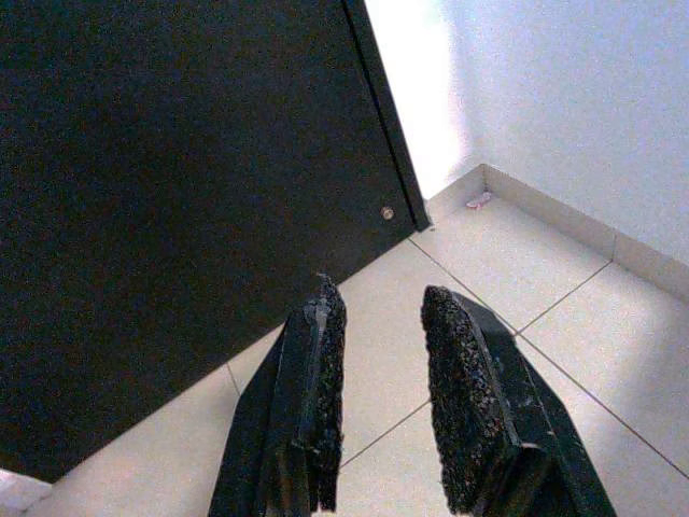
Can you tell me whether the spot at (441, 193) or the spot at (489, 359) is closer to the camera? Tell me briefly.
The nearer one is the spot at (489, 359).

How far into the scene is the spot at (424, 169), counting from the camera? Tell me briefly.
Looks like 1072 millimetres.

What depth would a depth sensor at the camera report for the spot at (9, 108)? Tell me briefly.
I'd say 643 millimetres.

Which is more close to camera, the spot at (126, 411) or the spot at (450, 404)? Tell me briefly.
It looks like the spot at (450, 404) is nearer.

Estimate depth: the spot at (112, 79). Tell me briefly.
I'd say 684 millimetres.

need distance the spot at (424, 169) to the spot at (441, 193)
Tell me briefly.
It's about 94 millimetres.

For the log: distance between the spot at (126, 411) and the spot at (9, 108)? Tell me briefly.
714 millimetres or so.

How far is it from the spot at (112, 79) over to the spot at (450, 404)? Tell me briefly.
Around 777 millimetres.

